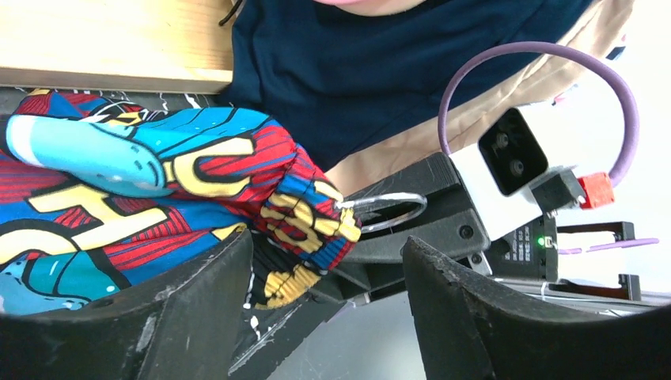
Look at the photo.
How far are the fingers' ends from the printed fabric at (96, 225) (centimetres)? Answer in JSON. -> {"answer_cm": 8.6}
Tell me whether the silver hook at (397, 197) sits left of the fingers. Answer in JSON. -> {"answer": false}
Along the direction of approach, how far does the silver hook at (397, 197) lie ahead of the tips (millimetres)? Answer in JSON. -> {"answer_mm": 38}
